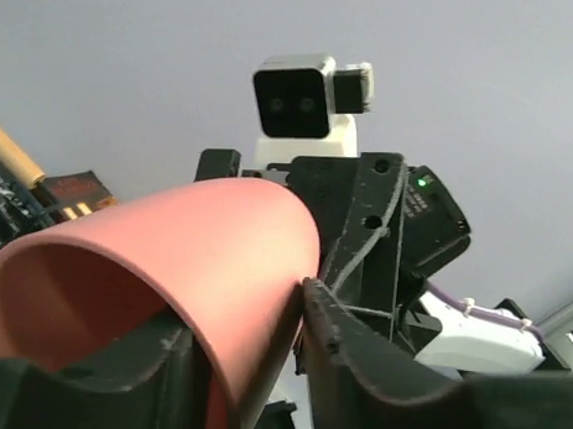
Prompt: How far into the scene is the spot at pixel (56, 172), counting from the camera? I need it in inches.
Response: 30.8 in from the camera.

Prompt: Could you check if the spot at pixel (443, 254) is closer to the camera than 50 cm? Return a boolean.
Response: true

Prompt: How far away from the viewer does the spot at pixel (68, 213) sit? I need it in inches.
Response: That's 26.2 in.

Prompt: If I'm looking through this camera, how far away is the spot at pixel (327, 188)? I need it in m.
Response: Its depth is about 0.249 m.

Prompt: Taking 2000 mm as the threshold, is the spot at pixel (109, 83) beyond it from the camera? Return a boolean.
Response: false

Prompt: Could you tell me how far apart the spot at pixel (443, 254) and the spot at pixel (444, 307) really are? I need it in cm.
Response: approx 11.2 cm

